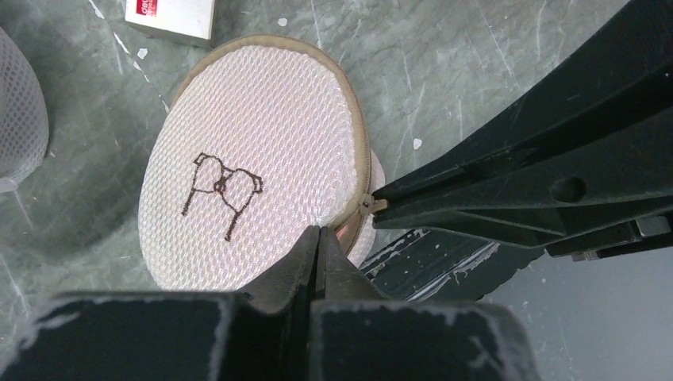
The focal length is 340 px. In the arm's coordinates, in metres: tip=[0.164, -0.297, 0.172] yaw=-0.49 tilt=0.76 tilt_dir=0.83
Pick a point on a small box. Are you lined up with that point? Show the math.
Small box: at (176, 20)
Where the gripper would land if lowered straight down: (287, 183)
Gap right in the picture ≈ -0.079 m
Gap up in the picture ≈ 0.120 m
Picture right, in the arm's axes = (cos(yaw), sin(yaw)) = (cos(-0.49), sin(-0.49)) = (0.882, -0.471)
Picture up, in the arm's axes = (-sin(yaw), cos(yaw)) = (0.471, 0.882)
Move = gap right × picture right + gap up × picture up = -0.079 × (0.882, -0.471) + 0.120 × (0.471, 0.882) = (-0.013, 0.143) m
Target = tip + move = (0.164, -0.297) + (-0.013, 0.143) = (0.151, -0.154) m
Distance to move = √((-0.013)² + 0.143²) = 0.144 m
Lined up (within 0.02 m)? 0.144 ≥ 0.02, so no
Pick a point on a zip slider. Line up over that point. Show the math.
Zip slider: at (372, 205)
Where the gripper would land if lowered straight down: (287, 183)
Gap right in the picture ≈ 0.023 m
Gap up in the picture ≈ 0.011 m (measured in the arm's xy plane; from this camera angle, the point appears below the landing spot)
Picture right, in the arm's axes = (cos(yaw), sin(yaw)) = (cos(-0.49), sin(-0.49)) = (0.882, -0.471)
Picture up, in the arm's axes = (-sin(yaw), cos(yaw)) = (0.471, 0.882)
Move = gap right × picture right + gap up × picture up = 0.023 × (0.882, -0.471) + 0.011 × (0.471, 0.882) = (0.025, -0.001) m
Target = tip + move = (0.164, -0.297) + (0.025, -0.001) = (0.189, -0.298) m
Distance to move = √(0.025² + (-0.001)²) = 0.025 m
Already lined up (within 0.02 m)? 0.025 ≥ 0.02, so no
